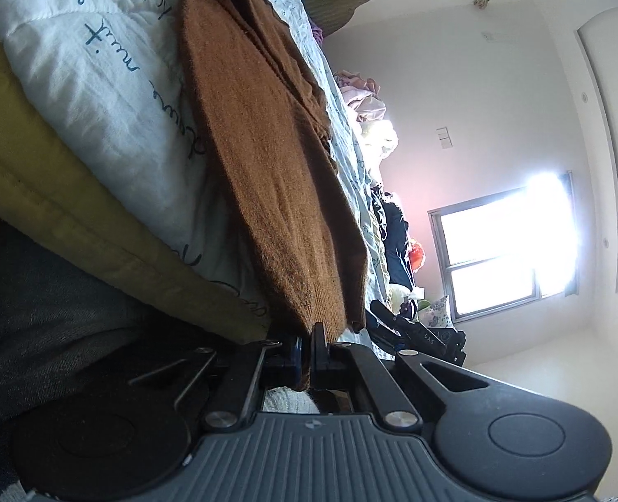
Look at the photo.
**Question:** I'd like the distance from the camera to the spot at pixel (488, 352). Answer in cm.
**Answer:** 268.2

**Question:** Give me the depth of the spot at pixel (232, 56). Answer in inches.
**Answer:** 7.6

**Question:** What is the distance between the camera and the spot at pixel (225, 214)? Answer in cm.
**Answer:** 15.2

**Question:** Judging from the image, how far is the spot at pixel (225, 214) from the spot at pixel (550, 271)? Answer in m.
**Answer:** 3.258

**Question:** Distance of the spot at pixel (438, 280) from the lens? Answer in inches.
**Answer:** 102.9

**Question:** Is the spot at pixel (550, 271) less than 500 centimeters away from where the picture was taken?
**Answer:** yes

